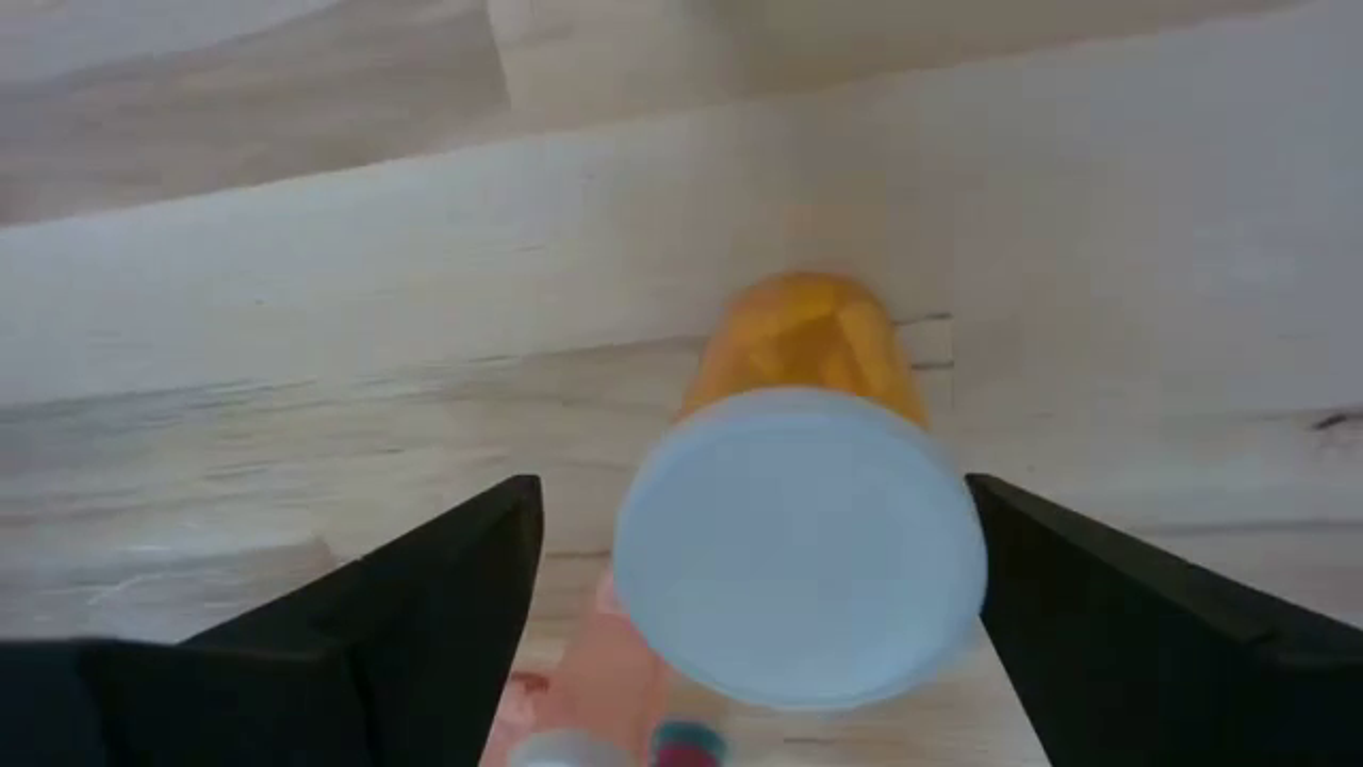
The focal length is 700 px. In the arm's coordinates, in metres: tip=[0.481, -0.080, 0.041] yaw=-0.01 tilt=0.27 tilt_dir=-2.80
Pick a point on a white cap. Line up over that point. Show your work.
White cap: pixel (799, 542)
Going straight down, the gripper lands at: (756, 505)
Offset right in the image ~ 0.009 m
Offset up in the image ~ 0.015 m (measured in the arm's xy plane; from this camera angle, the point appears below the landing spot)
Image right, in the arm's axes = (cos(yaw), sin(yaw)) = (cos(-0.01), sin(-0.01)) = (1.000, -0.010)
Image up, in the arm's axes = (-sin(yaw), cos(yaw)) = (0.010, 1.000)
Move = offset right * image right + offset up * image up = 0.009 * (1.000, -0.010) + 0.015 * (0.010, 1.000) = (0.009, 0.015) m
Goal = tip + move = (0.481, -0.080) + (0.009, 0.015) = (0.490, -0.065) m
Length of the move = sqrt(0.009**2 + 0.015**2) = 0.017 m
Lined up already (within 0.02 m)? 0.017 < 0.02, so yes
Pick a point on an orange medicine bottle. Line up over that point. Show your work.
Orange medicine bottle: pixel (806, 339)
Going straight down, the gripper lands at: (756, 505)
Offset right in the image ~ 0.004 m
Offset up in the image ~ 0.020 m
Image right, in the arm's axes = (cos(yaw), sin(yaw)) = (cos(-0.01), sin(-0.01)) = (1.000, -0.010)
Image up, in the arm's axes = (-sin(yaw), cos(yaw)) = (0.010, 1.000)
Move = offset right * image right + offset up * image up = 0.004 * (1.000, -0.010) + 0.020 * (0.010, 1.000) = (0.004, 0.020) m
Goal = tip + move = (0.481, -0.080) + (0.004, 0.020) = (0.485, -0.060) m
Length of the move = sqrt(0.004**2 + 0.020**2) = 0.02040 m
Lined up already (within 0.02 m)? 0.02040 >= 0.02, so no
